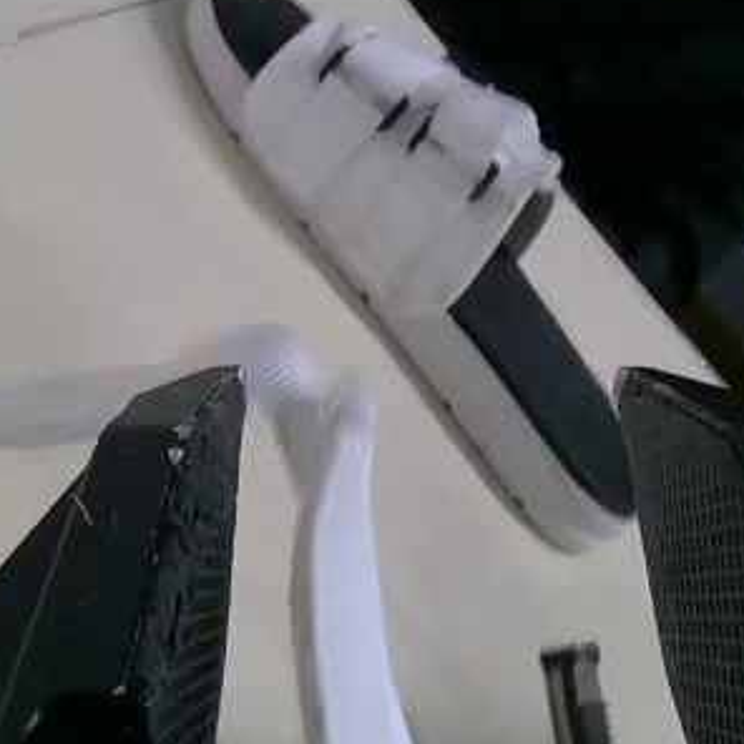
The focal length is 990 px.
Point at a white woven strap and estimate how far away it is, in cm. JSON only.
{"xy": [408, 162], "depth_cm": 36.1}
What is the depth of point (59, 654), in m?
0.06
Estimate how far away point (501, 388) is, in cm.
37.2
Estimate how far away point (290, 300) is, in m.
0.35
